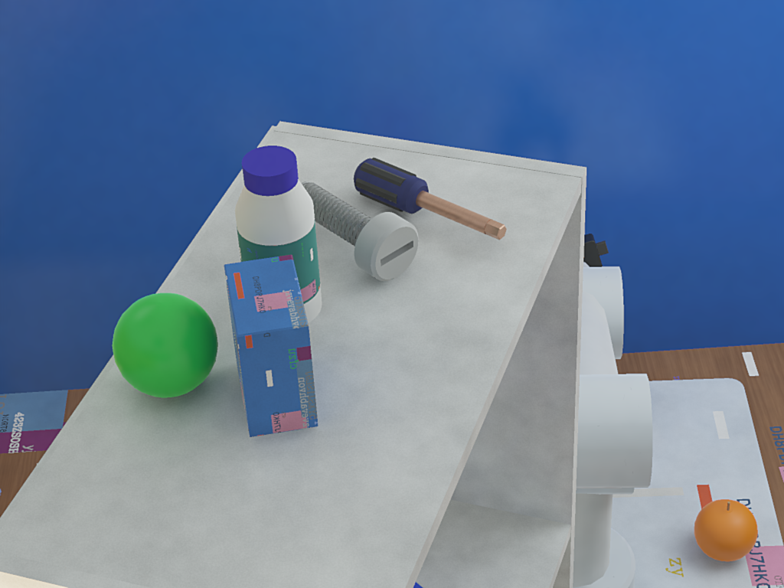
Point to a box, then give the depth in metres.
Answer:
[272,345], 0.885 metres

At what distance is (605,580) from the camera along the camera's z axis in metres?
1.631

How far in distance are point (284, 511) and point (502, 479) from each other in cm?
43.1

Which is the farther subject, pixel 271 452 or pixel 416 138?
pixel 416 138

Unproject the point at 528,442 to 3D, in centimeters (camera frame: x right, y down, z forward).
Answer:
(9.9, 10.7, 125.4)

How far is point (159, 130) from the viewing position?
189.0 centimetres

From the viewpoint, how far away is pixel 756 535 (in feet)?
5.483

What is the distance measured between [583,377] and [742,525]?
35.1 cm

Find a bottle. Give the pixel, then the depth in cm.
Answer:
(279, 218), 94.5 cm

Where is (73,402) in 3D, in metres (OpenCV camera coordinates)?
(-0.351, 0.120, 1.915)

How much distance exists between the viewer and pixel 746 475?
1.780m

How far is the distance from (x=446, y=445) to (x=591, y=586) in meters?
0.757

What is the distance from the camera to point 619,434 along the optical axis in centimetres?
136.1

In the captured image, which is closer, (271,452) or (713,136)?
(271,452)

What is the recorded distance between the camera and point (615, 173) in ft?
6.419

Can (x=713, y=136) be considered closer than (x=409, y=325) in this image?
No

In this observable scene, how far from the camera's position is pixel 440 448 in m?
0.909

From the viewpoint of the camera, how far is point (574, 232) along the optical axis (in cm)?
112.4

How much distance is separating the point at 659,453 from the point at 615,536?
0.540 feet
